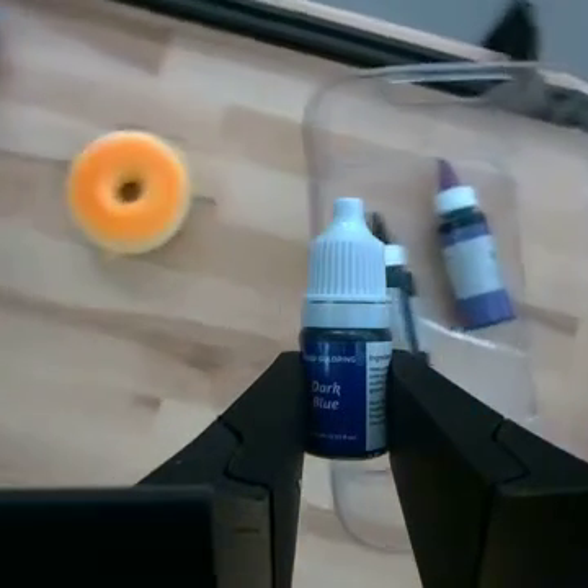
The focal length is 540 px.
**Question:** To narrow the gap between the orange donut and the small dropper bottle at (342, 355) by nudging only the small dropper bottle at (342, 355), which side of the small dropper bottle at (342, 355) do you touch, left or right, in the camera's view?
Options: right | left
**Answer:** right

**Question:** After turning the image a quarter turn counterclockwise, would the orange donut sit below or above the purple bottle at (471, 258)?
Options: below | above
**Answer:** below

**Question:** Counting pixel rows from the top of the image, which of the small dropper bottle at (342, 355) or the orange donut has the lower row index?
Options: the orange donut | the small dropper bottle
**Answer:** the orange donut

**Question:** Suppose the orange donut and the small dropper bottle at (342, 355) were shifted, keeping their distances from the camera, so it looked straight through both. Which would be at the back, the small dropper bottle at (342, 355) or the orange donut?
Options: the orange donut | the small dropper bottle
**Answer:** the orange donut

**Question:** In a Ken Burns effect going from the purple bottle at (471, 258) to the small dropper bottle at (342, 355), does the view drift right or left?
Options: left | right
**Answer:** left

